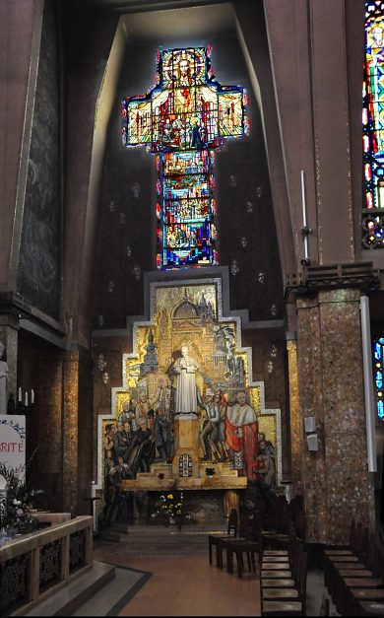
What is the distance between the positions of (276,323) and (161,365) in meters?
2.64

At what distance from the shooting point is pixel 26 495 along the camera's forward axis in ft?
29.1

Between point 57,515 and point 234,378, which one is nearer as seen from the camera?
point 57,515

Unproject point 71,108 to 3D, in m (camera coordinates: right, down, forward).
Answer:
(-2.60, -4.32, 16.77)

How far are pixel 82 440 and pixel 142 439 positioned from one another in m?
1.28

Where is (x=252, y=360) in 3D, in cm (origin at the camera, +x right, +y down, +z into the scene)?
(131, 110, 1673)

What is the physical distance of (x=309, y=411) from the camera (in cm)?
1165

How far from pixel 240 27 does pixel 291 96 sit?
494cm

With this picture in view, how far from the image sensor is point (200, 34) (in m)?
18.7

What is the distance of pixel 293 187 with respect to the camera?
494 inches

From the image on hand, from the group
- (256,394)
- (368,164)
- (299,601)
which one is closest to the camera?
(299,601)

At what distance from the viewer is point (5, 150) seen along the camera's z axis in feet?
43.0

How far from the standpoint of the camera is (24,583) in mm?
7531

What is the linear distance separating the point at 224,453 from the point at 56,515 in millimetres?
6362

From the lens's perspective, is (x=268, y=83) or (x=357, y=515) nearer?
(x=357, y=515)

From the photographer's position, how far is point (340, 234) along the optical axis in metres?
11.8

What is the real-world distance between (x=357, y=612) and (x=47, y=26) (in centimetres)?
1320

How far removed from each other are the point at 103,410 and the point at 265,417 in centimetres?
351

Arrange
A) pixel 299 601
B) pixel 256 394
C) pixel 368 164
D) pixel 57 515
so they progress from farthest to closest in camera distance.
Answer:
pixel 256 394 > pixel 368 164 > pixel 57 515 > pixel 299 601

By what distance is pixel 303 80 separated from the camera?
1266cm

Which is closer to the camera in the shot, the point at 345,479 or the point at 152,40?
the point at 345,479

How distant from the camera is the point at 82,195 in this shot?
16.5 metres

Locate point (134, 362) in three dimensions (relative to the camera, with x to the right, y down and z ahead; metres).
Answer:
(-1.27, 1.17, 17.11)
